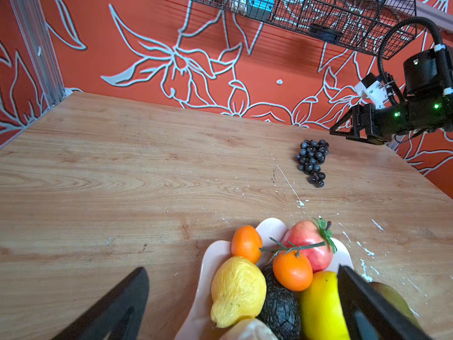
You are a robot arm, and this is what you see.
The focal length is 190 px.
**If I want the fingers aimed exactly at the pale pink fruit bowl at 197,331, how do I shift them without going forward?**
Left by 0.040 metres and down by 0.121 metres.

**How far above or below the gripper's pointing line does the avocado at 280,314 sit in the in-hand camera?**
Down by 0.128 metres.

**Compute the depth of the pale pink fruit bowl in camera coordinates.**
0.179 metres.

**Robot, how far forward along the gripper's axis is the avocado at 280,314 from your fingertips?**
0.051 metres.

